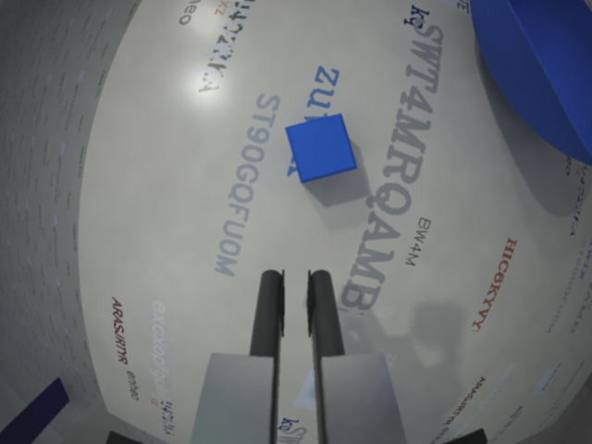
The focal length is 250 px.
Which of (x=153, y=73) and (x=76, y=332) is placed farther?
(x=76, y=332)

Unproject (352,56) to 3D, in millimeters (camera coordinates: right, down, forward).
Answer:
(38, -111, 139)

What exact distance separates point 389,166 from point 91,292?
0.908 feet

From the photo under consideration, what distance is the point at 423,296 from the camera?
0.542ft

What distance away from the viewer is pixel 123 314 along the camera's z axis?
0.577 ft

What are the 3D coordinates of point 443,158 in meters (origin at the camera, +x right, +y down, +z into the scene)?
(0.102, -0.044, 0.148)

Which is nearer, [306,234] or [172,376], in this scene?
[306,234]

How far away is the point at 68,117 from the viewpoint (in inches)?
31.15

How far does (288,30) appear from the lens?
0.136 meters

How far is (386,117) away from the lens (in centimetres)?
14.5

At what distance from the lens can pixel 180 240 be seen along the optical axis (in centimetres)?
16.3

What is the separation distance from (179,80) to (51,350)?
7.520 feet

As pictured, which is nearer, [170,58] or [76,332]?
[170,58]

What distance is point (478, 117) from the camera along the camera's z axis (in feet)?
0.465

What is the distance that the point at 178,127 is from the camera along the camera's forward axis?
0.490ft

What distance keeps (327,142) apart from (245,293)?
4.48 inches

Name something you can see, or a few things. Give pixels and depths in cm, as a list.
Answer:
- block (321,148): 12.1 cm

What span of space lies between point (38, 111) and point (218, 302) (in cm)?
171.1
